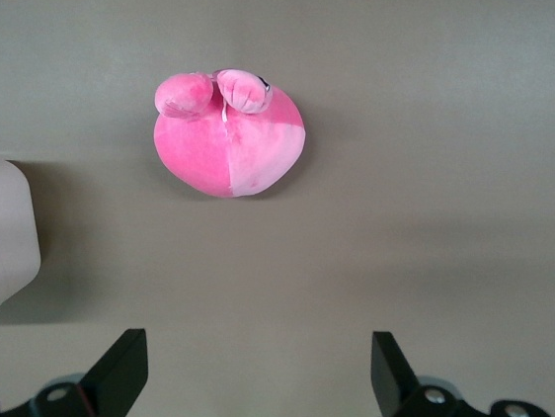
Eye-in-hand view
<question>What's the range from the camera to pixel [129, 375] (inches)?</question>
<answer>About 5.5 in.</answer>
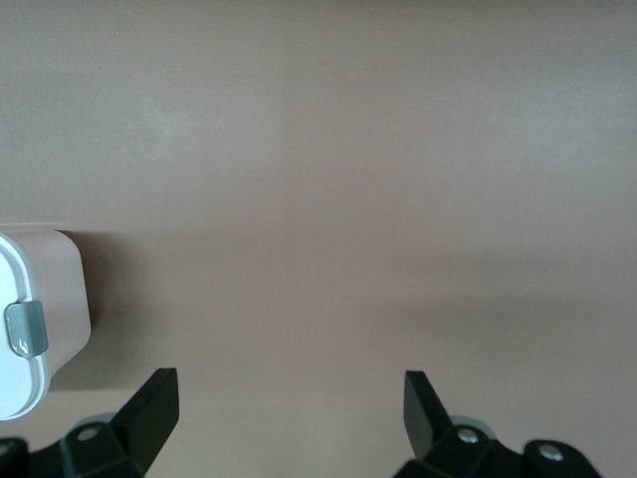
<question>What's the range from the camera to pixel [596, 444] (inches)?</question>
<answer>About 24.3 in.</answer>
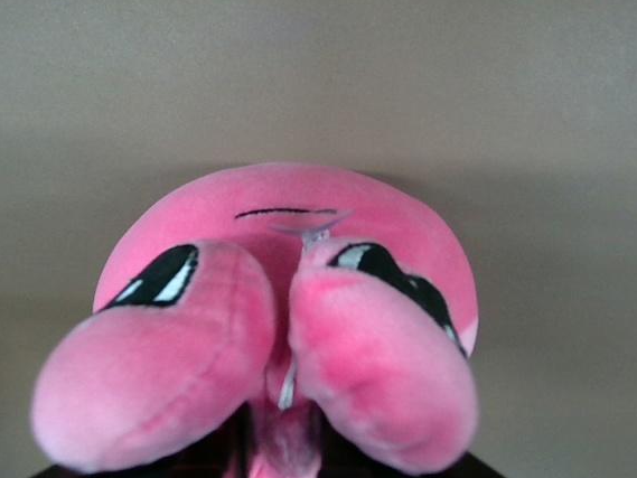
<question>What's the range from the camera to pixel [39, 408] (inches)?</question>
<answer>About 3.3 in.</answer>
